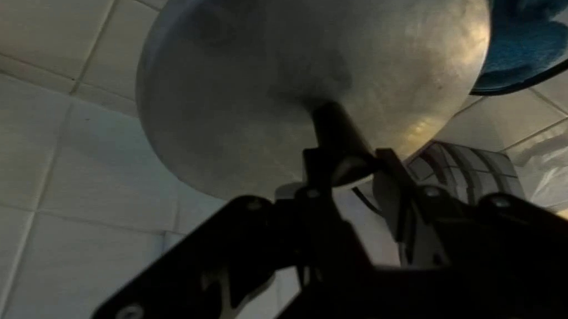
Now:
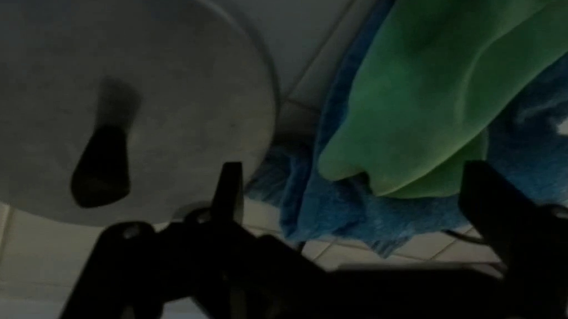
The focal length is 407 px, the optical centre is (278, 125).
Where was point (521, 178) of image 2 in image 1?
[511, 45]
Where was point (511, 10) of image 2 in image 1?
out of view
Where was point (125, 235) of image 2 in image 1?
on the gripper
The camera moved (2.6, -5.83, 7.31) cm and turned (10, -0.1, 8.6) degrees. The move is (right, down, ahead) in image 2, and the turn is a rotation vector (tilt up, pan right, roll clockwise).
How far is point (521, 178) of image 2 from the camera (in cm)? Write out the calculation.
Match in image 1: (511, 45)
Lens distortion: small
With the camera's turn undone = (511, 45) rotated by (-10, 0.1, -8.6) degrees = (497, 84)
Parallax in y = 84 - 178 = -94 px
Pixels from centre = 84 - 125 = -41 px
Depth = (focal length * move down - pixels from centre * move ahead) / parallax = (407 * (-5.83) - (-41) * 7.31) / (-94) = (-2372.81 - (-299.71)) / (-94) = -2073.1 / (-94) = 22.1 cm
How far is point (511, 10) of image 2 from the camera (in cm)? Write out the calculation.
Match in image 1: out of view, so can't triangulate
Estimated depth ≈ 16.2 cm
